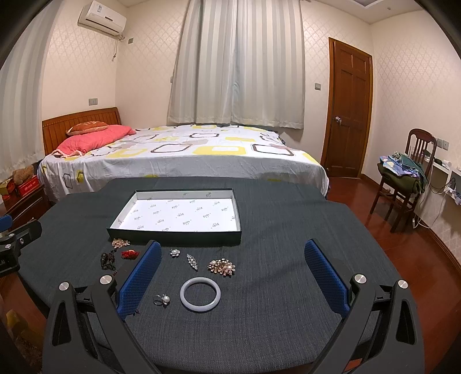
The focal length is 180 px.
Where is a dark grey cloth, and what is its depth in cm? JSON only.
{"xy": [288, 219], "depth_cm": 47.1}
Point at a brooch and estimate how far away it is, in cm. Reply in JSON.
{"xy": [222, 267], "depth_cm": 31.4}
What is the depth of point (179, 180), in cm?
72.7
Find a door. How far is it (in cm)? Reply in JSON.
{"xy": [349, 115], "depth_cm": 188.0}
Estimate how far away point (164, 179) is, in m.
0.74
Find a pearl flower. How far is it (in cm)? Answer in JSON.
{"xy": [174, 252], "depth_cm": 34.2}
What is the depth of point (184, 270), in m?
0.31
